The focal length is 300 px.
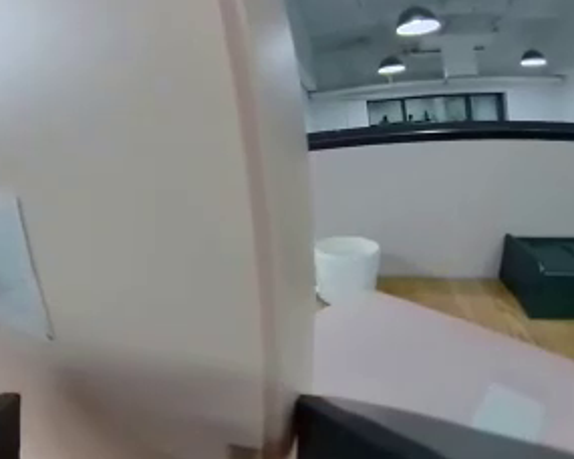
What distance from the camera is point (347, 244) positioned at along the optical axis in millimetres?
540

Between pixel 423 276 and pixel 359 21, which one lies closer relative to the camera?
pixel 423 276

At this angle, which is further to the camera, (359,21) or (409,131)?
(359,21)

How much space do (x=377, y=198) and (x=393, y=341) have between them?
0.923 ft

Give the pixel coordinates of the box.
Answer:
(117, 184)

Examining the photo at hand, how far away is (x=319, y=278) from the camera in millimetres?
502

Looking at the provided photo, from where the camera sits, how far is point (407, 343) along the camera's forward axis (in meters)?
0.33

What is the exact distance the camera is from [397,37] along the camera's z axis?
5.03 metres

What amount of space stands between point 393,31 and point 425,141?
565.1 cm

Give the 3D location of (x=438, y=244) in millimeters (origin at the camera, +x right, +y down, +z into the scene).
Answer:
(266, 23, 559)

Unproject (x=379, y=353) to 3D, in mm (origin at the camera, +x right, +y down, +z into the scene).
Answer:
(100, 122, 316)

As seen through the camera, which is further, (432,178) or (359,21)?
(359,21)

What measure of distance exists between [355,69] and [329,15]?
1.31 m

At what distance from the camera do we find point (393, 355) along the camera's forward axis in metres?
0.31

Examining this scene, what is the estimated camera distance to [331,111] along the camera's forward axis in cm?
588.7

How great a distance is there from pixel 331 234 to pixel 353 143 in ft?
0.53

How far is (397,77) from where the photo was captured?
5450 millimetres

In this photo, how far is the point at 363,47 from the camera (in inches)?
204.76
